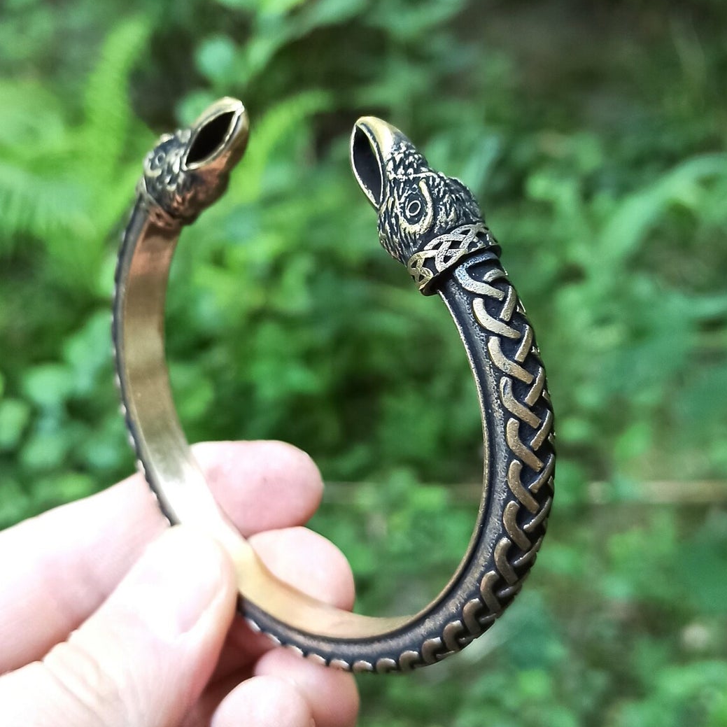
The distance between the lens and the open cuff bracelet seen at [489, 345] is 15.8 centimeters.
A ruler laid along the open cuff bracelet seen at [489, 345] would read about 7.6 centimeters.
